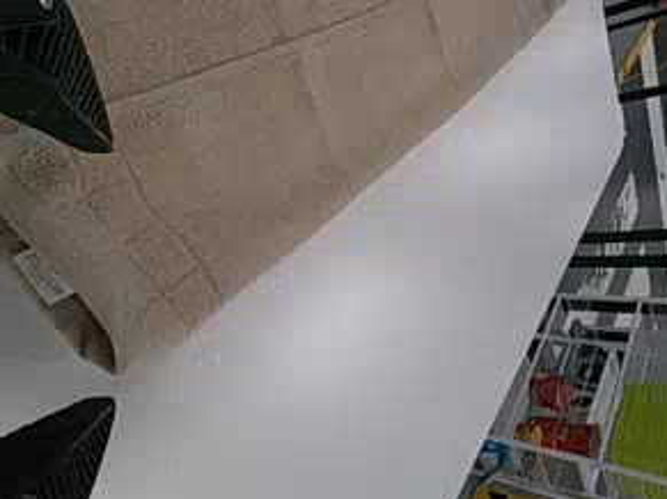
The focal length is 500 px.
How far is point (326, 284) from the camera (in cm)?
37.1
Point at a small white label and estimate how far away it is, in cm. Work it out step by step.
Location: (53, 289)
Edge pixels: (25, 251), (61, 299)
Apparent span = sqrt((61 - 25)^2 + (299 - 251)^2) = 60 px
Real span ≈ 2.6 cm
Distance from the camera = focal length * real span / apparent span = 500 * 2.6 / 60 = 21.7 cm
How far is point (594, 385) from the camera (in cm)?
233.8
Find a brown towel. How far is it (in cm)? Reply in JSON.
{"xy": [273, 97], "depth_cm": 33.0}
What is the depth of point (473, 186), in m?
0.530
